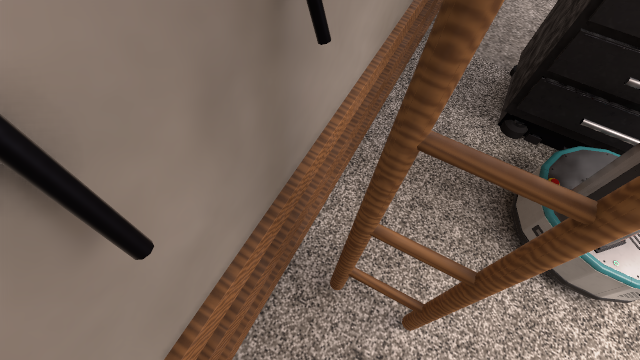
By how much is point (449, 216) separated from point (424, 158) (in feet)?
1.086

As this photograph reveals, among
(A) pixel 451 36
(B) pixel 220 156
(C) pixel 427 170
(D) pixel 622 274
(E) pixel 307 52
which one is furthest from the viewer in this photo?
(C) pixel 427 170

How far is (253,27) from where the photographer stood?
16.51 inches

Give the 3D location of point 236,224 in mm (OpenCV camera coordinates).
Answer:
(-170, 90, 675)

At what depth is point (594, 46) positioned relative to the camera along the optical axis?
4.397 ft

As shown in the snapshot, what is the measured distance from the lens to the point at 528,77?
160.1cm

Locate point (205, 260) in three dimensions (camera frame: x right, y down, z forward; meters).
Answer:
(-0.211, 0.148, 0.612)

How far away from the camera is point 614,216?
433mm

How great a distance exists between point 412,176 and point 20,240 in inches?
60.79

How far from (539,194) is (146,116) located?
0.508 metres

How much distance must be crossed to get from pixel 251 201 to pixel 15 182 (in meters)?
0.466

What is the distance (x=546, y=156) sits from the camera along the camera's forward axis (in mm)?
1780

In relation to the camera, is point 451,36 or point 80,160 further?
point 451,36

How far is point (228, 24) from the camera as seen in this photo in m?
0.372

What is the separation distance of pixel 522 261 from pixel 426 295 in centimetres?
80.6

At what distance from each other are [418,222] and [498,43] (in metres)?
1.576

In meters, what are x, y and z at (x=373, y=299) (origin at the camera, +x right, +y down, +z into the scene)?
(0.211, 0.472, 1.313)

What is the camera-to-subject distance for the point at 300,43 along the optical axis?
0.568 metres

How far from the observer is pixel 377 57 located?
1.176m

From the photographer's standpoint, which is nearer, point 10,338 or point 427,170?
point 10,338

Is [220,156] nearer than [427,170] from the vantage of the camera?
Yes

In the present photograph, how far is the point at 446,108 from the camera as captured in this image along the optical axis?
1.909 metres

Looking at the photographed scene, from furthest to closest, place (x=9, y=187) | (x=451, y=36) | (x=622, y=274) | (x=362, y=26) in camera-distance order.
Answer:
(x=622, y=274) → (x=362, y=26) → (x=451, y=36) → (x=9, y=187)
